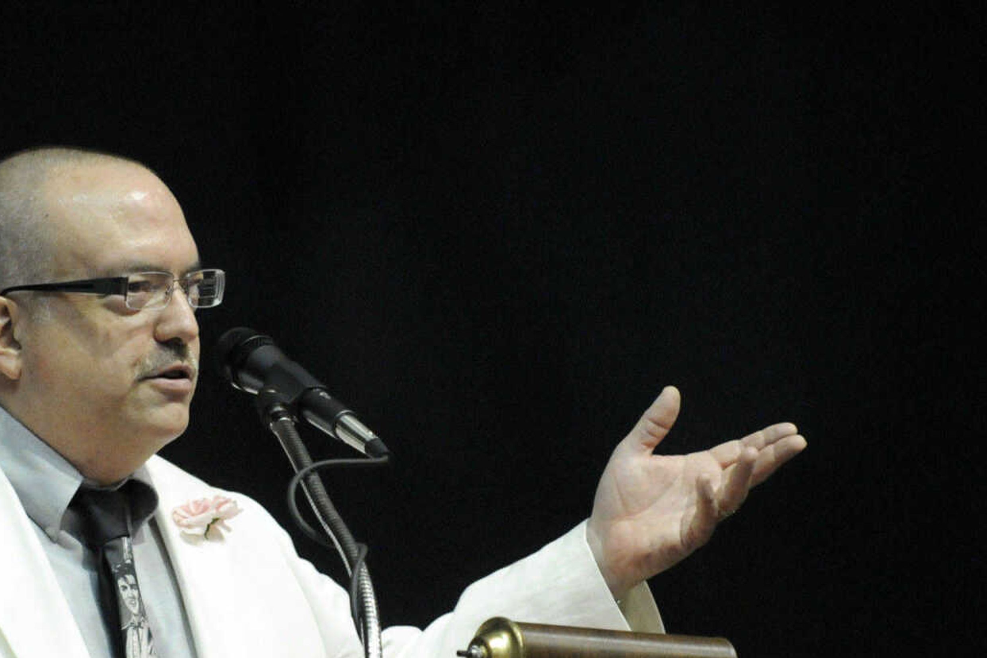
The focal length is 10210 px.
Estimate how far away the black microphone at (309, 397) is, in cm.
737.2
